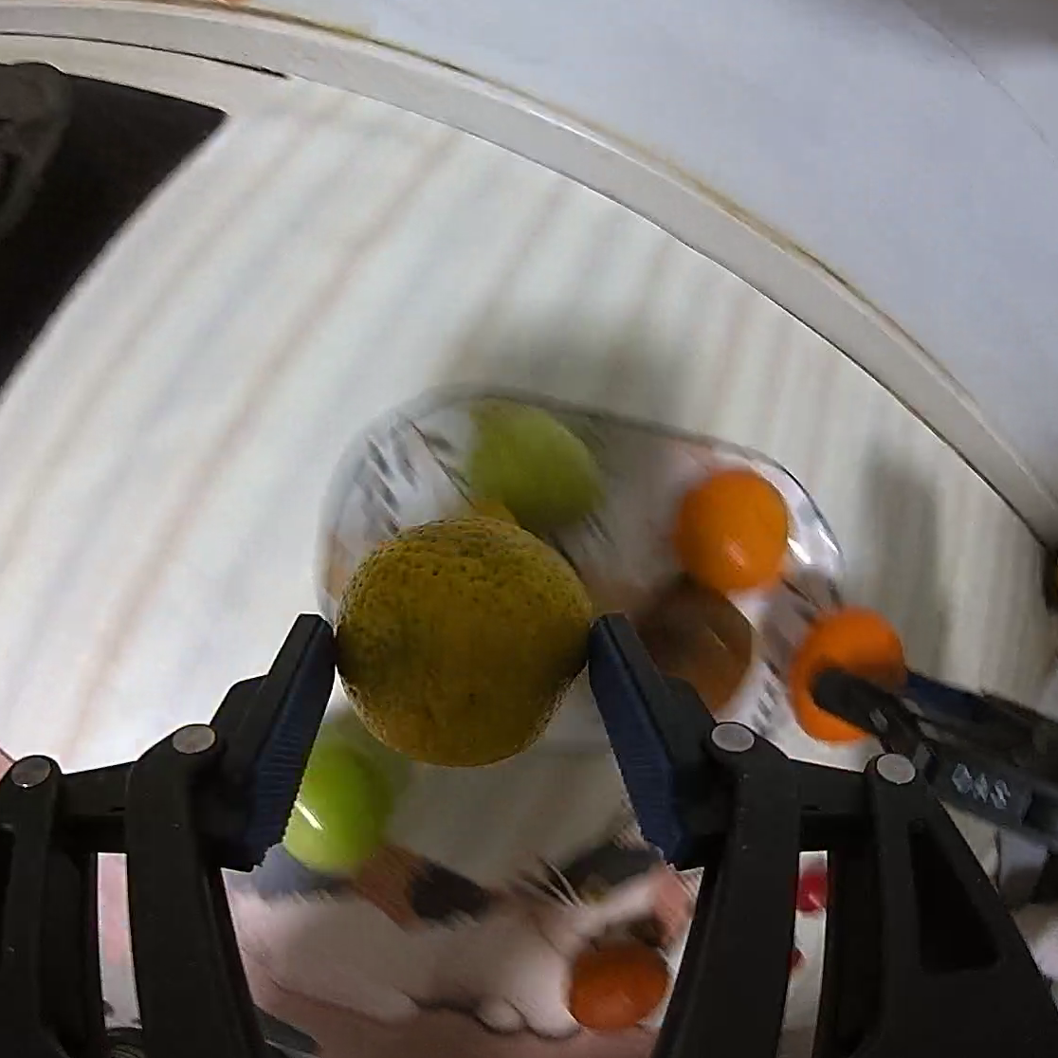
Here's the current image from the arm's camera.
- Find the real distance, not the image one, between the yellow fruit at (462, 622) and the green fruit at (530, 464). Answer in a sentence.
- distance from the yellow fruit at (462, 622) to the green fruit at (530, 464) is roughly 13.5 centimeters
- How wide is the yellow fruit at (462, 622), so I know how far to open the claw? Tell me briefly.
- The yellow fruit at (462, 622) is roughly 4.8 centimeters across.
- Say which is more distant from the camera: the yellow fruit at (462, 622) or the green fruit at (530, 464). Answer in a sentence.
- As for the yellow fruit at (462, 622) and the green fruit at (530, 464), the farther away is the green fruit.
